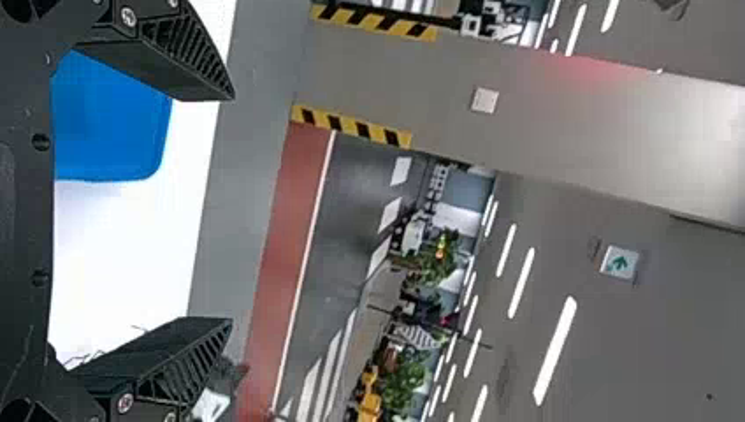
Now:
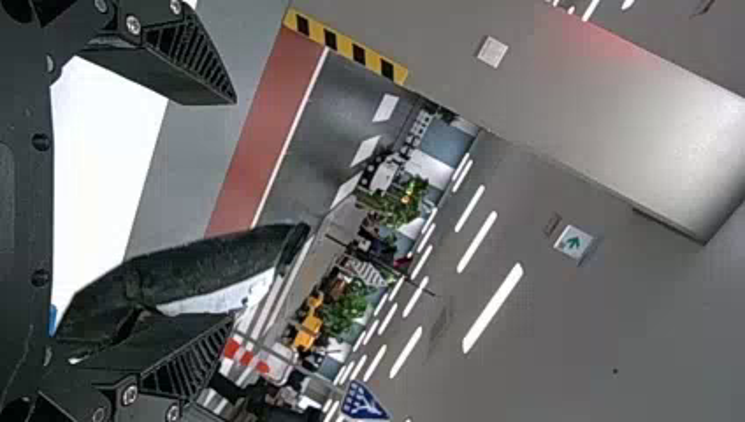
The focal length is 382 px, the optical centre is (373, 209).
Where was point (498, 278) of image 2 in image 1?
[552, 317]
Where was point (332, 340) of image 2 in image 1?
[396, 417]
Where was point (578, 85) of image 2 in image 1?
[575, 112]
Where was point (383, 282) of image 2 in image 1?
[436, 343]
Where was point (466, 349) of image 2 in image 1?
[539, 400]
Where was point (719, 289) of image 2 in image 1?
out of view
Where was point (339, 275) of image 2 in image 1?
[390, 344]
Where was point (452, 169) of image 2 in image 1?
[479, 214]
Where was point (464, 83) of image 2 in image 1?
[466, 134]
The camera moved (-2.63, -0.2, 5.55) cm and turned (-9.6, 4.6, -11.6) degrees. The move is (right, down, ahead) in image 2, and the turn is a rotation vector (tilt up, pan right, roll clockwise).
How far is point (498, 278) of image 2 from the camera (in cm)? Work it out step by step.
Match in image 1: (552, 317)
Lens distortion: small
Without the rotation = (552, 317) rotated by (9.6, -4.6, 11.6) degrees = (493, 277)
Disparity in x = 493 − 498 = -5 px, too small to triangulate
Estimated depth ≈ 481.5 cm
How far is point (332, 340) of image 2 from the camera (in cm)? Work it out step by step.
Match in image 1: (396, 417)
Lens distortion: small
Without the rotation = (396, 417) rotated by (9.6, -4.6, 11.6) degrees = (332, 338)
Disparity in y = 338 − 340 = -2 px, too small to triangulate
Estimated depth ≈ 1099.0 cm
